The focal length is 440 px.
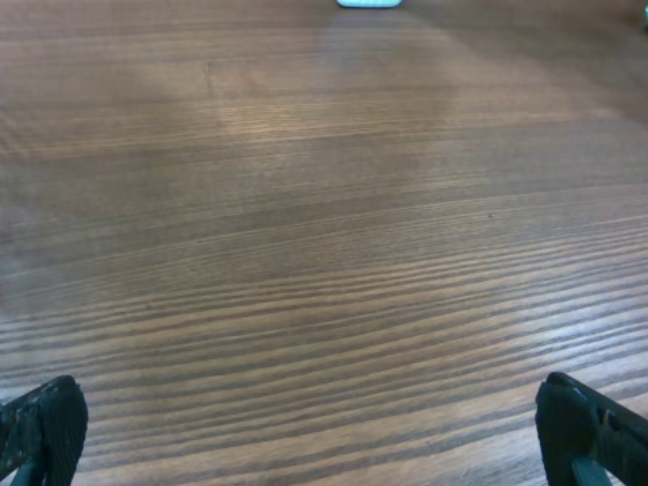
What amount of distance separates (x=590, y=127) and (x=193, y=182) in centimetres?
38.8

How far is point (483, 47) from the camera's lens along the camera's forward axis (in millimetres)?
483

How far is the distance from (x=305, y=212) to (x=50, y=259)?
0.538ft

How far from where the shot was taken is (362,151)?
357 millimetres

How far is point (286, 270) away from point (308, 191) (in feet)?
0.228

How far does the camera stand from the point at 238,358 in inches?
9.75

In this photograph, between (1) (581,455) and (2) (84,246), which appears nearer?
(1) (581,455)

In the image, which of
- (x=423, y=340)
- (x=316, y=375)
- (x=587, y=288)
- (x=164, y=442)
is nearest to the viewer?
(x=164, y=442)

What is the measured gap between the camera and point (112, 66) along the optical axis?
14.00 inches

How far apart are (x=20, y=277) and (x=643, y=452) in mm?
288

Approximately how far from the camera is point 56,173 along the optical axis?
0.950ft

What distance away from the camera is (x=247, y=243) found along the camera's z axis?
0.951 feet

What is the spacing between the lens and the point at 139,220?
0.283 m

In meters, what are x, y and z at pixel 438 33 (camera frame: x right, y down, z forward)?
(0.125, -0.230, 0.481)

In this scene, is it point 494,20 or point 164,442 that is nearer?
point 164,442

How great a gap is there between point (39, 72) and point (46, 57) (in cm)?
1.8

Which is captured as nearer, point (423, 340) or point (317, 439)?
point (317, 439)

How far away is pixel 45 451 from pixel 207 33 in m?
0.403

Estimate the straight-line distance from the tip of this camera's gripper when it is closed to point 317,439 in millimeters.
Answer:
155

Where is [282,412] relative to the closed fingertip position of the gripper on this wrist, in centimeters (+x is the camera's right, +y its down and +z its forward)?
(-1.9, 5.8, 14.2)

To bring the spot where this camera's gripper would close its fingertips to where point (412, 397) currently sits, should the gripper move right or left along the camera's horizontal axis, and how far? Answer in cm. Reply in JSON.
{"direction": "right", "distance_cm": 5.5}

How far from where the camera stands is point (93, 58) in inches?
14.03

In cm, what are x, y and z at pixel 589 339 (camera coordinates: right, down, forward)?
(18.2, 6.6, 30.2)

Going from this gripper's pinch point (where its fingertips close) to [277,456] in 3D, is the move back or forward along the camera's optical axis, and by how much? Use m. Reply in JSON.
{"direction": "forward", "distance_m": 0.130}

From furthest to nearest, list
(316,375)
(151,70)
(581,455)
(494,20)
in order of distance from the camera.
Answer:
(494,20) → (151,70) → (316,375) → (581,455)

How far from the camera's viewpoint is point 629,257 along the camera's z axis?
352 millimetres

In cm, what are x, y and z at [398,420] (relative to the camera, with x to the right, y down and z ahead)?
(4.2, 10.0, 24.7)
